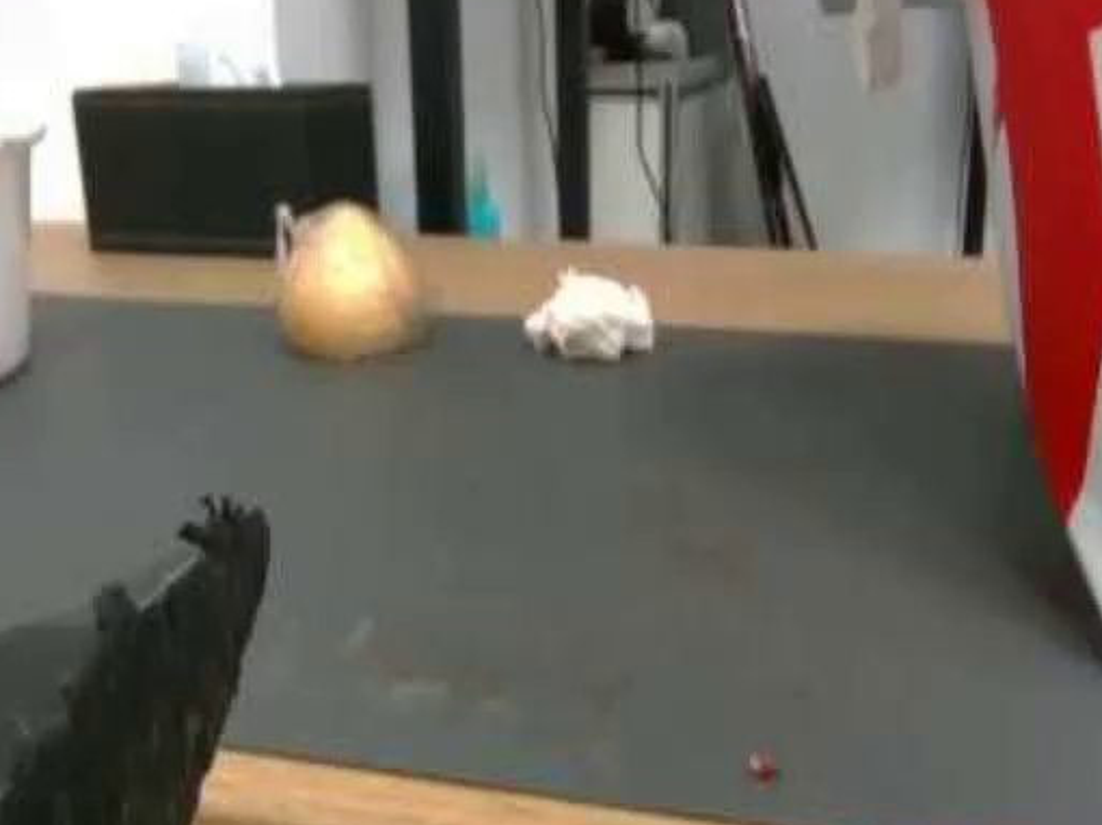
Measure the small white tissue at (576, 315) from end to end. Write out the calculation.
Physical span ≈ 6.9 cm
Endpoints: (528, 315), (651, 315)
Apparent span = 651 − 528 = 123 px
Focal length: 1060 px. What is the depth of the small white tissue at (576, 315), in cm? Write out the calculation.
Depth = focal length × physical span / apparent span = 1060 × 6.9 / 123 = 59.5 cm
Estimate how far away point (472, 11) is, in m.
1.323
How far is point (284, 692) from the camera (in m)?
0.299
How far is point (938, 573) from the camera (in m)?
0.355
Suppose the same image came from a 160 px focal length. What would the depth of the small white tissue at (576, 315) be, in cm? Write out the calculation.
Depth = focal length × physical span / apparent span = 160 × 6.9 / 123 = 9.0 cm
